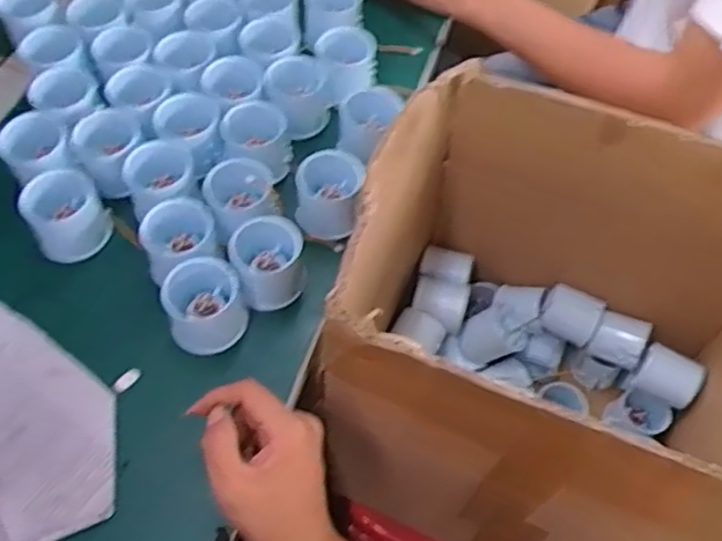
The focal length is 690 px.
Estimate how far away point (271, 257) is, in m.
0.518
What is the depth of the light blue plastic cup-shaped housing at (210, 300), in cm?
52.3
